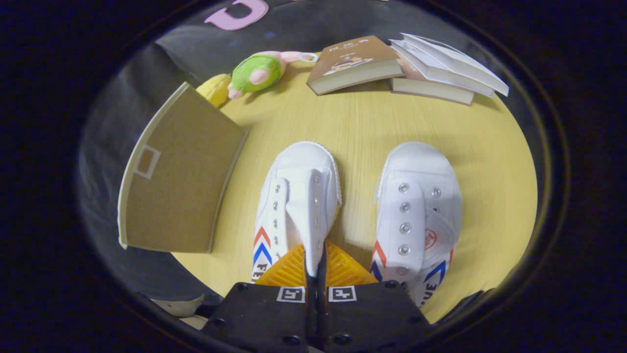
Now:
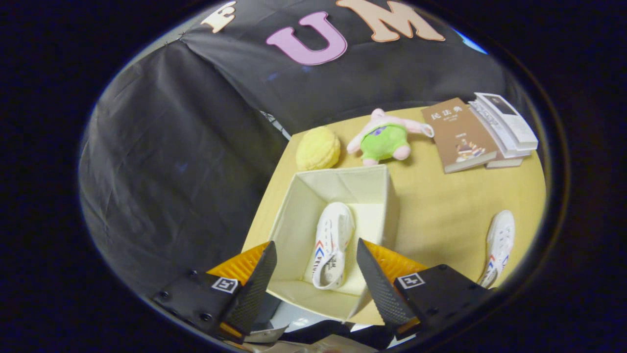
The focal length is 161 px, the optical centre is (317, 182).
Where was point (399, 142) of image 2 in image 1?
[257, 67]
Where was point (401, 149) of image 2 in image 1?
[255, 73]
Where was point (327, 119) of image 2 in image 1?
hidden
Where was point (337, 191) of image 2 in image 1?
hidden
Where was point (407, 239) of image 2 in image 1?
[243, 173]
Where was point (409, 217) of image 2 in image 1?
[252, 146]
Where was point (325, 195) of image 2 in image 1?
hidden
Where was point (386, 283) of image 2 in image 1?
on the gripper
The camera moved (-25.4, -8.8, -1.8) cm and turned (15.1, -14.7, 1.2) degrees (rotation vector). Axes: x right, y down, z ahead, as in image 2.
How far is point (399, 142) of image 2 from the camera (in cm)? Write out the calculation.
Match in image 1: (257, 67)
Lens distortion: too large to triangulate
Estimated depth ≈ 33.9 cm
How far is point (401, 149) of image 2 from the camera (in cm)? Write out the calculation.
Match in image 1: (255, 73)
Lens distortion: too large to triangulate
Estimated depth ≈ 33.6 cm
